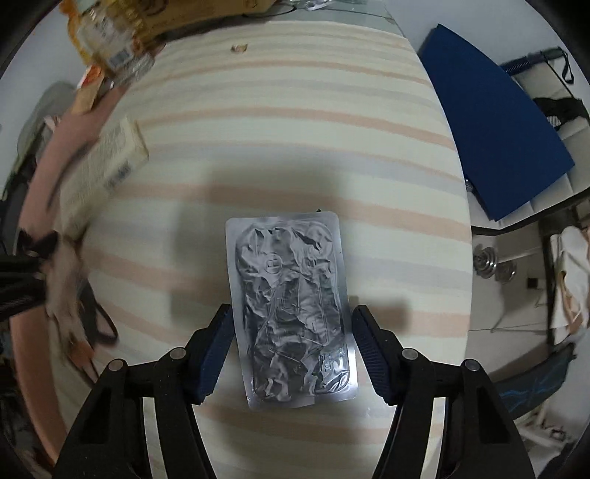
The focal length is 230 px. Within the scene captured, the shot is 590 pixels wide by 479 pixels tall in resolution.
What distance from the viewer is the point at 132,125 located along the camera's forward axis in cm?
17.1

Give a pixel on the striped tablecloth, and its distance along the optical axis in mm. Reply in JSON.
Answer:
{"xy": [295, 122], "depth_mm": 161}

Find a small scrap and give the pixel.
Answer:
[239, 48]

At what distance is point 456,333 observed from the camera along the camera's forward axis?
0.404ft

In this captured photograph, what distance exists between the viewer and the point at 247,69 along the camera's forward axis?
0.181 meters

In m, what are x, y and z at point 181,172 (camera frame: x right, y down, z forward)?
(-0.089, -0.062, 0.159)

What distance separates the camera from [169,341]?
0.440 ft

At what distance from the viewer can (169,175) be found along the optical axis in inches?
6.27

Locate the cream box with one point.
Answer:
[103, 170]

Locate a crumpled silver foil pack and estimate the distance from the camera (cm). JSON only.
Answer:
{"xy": [291, 306], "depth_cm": 11.5}

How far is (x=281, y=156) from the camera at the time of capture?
0.508 ft

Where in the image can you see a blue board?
(494, 122)

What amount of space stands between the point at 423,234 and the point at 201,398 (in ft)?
0.510

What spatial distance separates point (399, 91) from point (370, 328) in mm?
214

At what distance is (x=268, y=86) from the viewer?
6.79 inches

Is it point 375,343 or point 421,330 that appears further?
point 421,330

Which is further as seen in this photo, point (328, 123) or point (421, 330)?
point (328, 123)

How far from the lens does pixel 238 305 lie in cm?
11.7

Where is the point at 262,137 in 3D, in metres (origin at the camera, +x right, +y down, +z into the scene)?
(-0.024, -0.087, 0.160)

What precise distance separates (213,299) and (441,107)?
266 millimetres
